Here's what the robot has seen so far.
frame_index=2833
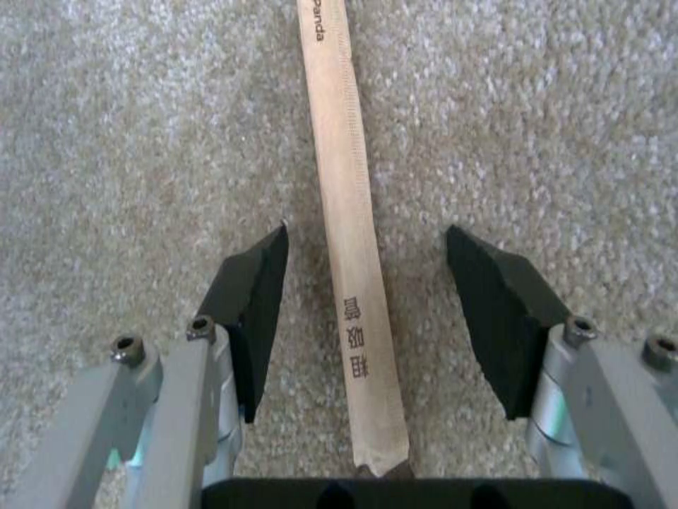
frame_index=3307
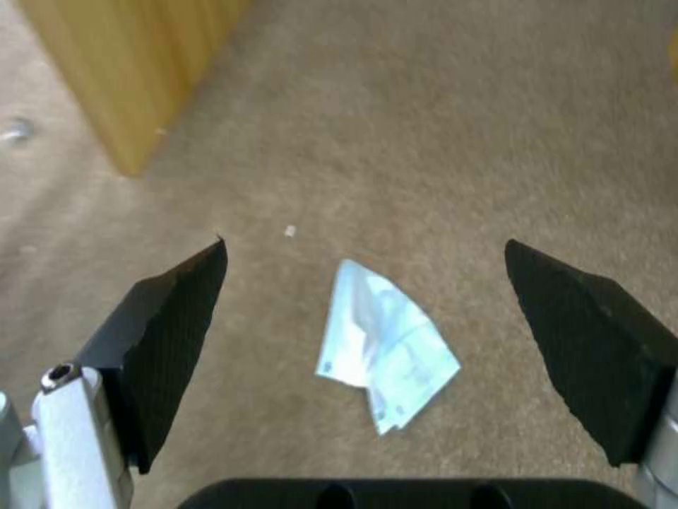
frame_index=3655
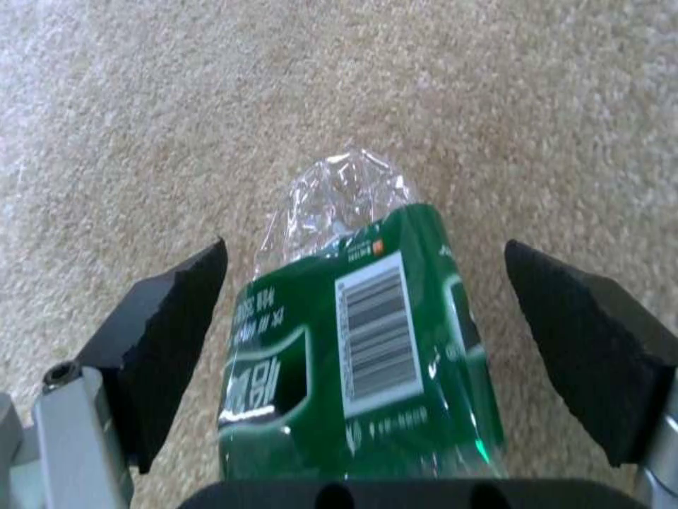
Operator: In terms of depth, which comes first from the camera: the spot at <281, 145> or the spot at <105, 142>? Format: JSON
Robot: {"answer": "spot at <281, 145>"}
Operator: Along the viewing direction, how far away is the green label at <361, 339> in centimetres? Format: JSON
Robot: {"answer_cm": 10.1}
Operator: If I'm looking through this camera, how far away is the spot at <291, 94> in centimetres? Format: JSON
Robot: {"answer_cm": 18.6}
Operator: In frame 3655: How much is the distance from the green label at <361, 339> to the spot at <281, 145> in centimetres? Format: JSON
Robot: {"answer_cm": 10.7}
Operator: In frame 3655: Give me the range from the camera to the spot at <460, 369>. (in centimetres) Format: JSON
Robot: {"answer_cm": 9.1}
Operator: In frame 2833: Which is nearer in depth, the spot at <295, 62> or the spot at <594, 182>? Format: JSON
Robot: {"answer": "spot at <594, 182>"}
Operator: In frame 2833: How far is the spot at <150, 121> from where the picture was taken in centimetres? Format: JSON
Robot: {"answer_cm": 15.2}
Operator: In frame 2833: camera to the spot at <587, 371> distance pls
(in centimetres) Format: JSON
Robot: {"answer_cm": 6.9}
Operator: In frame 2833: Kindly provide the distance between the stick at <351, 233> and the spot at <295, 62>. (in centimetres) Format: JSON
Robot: {"answer_cm": 6.1}
